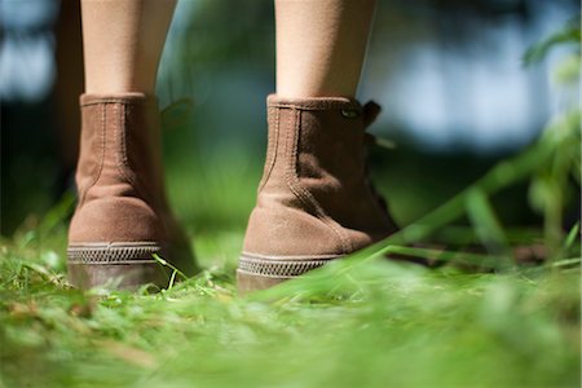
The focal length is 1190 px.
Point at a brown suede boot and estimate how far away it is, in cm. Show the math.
Pixel: (312, 192)
Edge pixels: (283, 280), (340, 98)
Apparent size = √((340 − 283)² + (280 − 98)²) = 191 px
True size ≈ 13.7 cm
Depth = focal length × true size / apparent size = 1190 × 13.7 / 191 = 85.4 cm
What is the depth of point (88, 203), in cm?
91.5
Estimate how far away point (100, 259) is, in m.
0.890
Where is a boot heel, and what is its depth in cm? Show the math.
Pixel: (118, 276)
Edge pixels: (69, 276), (168, 276)
Apparent size = 168 − 69 = 99 px
True size ≈ 7.4 cm
Depth = focal length × true size / apparent size = 1190 × 7.4 / 99 = 88.9 cm
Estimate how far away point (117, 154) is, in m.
0.911
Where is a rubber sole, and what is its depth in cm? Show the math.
Pixel: (273, 269)
Edge pixels: (237, 277), (340, 256)
Apparent size = √((340 − 237)² + (277 − 256)²) = 105 px
True size ≈ 7.5 cm
Depth = focal length × true size / apparent size = 1190 × 7.5 / 105 = 85.0 cm
